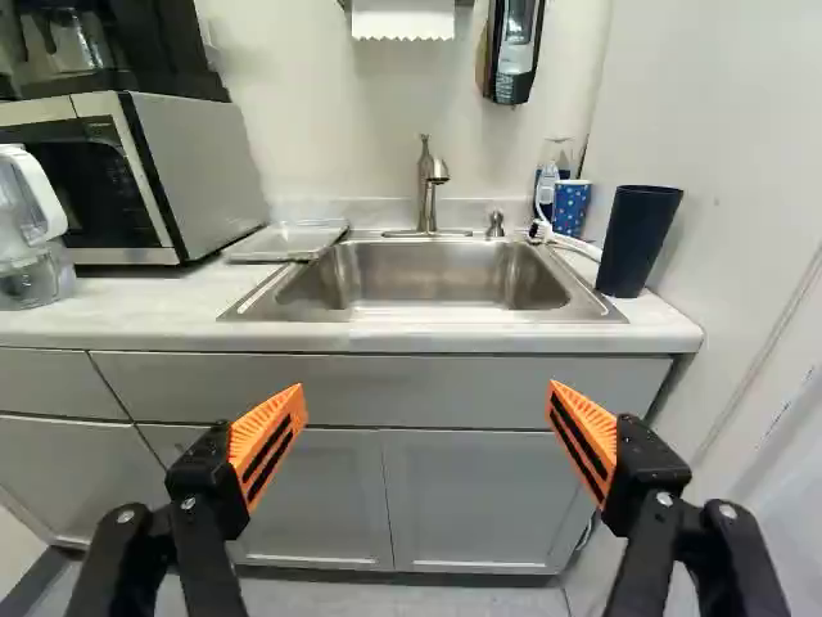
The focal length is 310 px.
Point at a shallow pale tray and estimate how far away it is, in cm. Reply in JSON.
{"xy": [285, 241], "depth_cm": 79.2}
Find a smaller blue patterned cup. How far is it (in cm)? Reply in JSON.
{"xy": [572, 206], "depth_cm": 75.9}
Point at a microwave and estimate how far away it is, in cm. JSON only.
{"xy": [192, 172], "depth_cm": 61.9}
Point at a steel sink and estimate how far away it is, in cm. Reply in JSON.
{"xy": [430, 277], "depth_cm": 87.8}
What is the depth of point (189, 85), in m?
0.625
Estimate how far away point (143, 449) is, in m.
0.591
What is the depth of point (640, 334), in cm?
43.7
